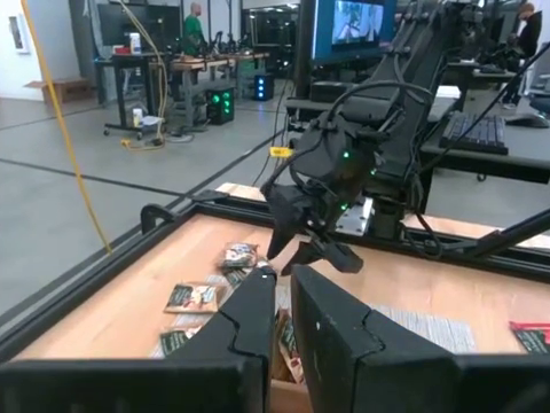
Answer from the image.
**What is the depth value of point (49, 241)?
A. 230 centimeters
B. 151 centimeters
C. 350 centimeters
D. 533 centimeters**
A.

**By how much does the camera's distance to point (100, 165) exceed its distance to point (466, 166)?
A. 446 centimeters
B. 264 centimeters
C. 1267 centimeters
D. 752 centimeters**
B.

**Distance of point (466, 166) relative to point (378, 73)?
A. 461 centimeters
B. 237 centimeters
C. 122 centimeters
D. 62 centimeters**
D.

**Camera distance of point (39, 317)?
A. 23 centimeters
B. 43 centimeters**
B.

